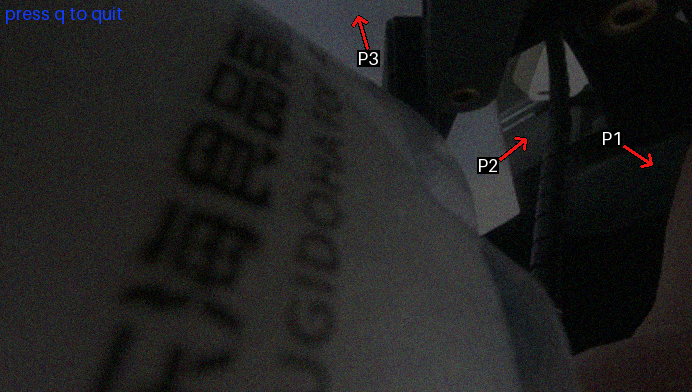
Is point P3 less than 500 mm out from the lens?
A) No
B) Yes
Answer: B)
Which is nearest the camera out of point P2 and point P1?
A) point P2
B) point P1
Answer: B)
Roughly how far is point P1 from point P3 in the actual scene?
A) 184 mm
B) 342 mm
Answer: A)
